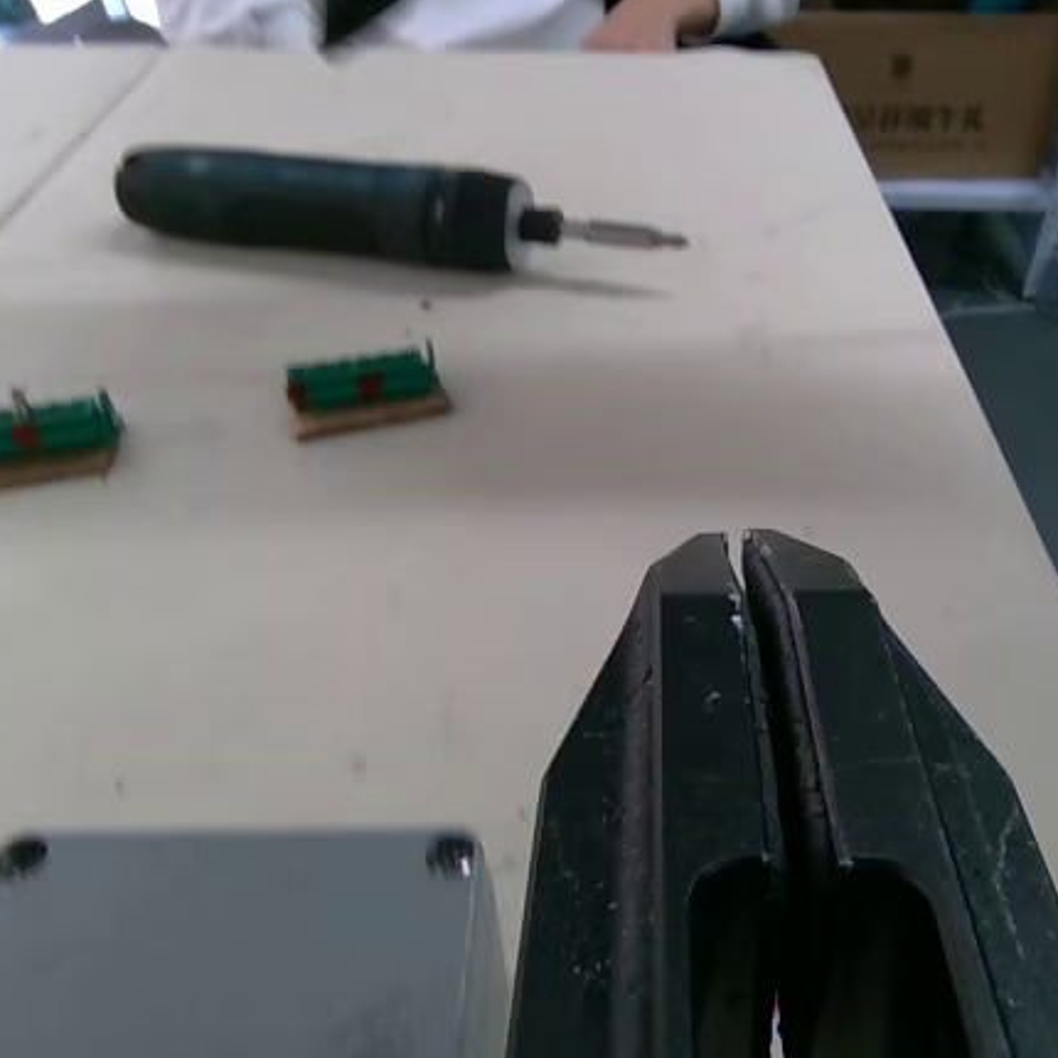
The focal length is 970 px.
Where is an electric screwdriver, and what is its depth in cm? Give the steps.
Pixel: (458, 217)
Opposite edges: (115, 181), (686, 242)
Size in pixels = √((686 - 115)² + (242 - 181)²) = 574 px
Actual size ≈ 22.9 cm
Distance from the camera = focal length × actual size / size in pixels = 970 × 22.9 / 574 = 38.7 cm
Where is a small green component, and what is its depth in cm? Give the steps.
Pixel: (377, 377)
Opposite edges: (286, 392), (434, 370)
Size in pixels = √((434 - 286)² + (392 - 370)²) = 150 px
Actual size ≈ 4.7 cm
Distance from the camera = focal length × actual size / size in pixels = 970 × 4.7 / 150 = 30.4 cm
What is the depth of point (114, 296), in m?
0.36
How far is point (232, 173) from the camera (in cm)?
37.2
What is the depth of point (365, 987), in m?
0.14
